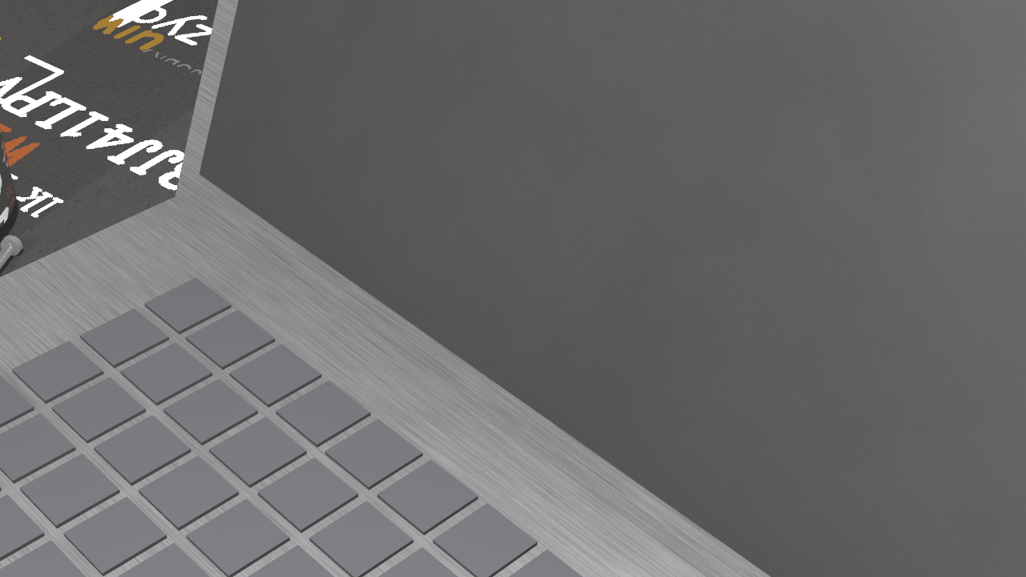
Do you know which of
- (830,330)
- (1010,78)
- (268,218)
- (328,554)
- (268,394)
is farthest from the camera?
(268,218)

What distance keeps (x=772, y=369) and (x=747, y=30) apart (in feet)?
0.223

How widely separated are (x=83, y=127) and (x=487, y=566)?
0.782ft

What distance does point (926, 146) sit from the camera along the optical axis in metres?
0.281

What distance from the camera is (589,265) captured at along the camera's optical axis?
1.107 feet

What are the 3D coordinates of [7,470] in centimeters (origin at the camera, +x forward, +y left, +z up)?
(34.8, 11.5, -4.2)

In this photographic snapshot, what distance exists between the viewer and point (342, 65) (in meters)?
0.386

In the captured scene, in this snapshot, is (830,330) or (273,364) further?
(273,364)

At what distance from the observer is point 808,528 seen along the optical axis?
0.305 m

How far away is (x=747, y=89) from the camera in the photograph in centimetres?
30.6

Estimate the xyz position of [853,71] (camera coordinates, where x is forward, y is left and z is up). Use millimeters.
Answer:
(290, -65, 41)

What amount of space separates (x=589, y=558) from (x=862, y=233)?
0.303 ft

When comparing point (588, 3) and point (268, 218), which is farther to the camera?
point (268, 218)

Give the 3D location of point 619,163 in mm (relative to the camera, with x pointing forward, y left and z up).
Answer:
(329, -23, 27)

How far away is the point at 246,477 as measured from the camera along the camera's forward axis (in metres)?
0.346

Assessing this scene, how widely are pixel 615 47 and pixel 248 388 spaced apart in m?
0.122

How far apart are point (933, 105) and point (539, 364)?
4.41 inches

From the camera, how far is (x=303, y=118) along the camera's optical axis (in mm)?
398

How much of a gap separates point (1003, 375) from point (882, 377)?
2.4 centimetres

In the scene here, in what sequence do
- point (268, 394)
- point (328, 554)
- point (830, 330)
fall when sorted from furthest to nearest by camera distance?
point (268, 394)
point (328, 554)
point (830, 330)

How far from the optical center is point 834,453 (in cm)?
29.9

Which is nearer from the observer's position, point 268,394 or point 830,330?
point 830,330

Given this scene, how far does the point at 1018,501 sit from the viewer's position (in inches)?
10.82
